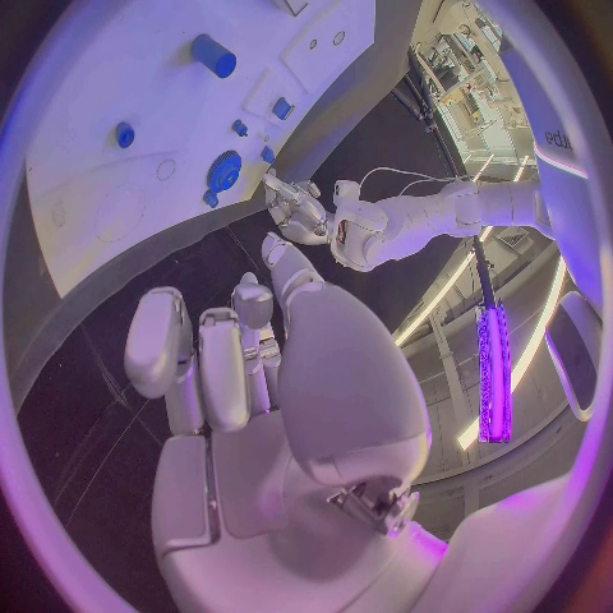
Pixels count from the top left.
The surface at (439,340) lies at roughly 206.1 centimetres from the camera.
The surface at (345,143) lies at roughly 63.6 centimetres from the camera.
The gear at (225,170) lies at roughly 20.9 centimetres from the camera.
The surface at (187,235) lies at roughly 27.8 centimetres from the camera.
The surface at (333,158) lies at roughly 67.3 centimetres from the camera.
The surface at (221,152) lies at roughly 19.2 centimetres from the camera.
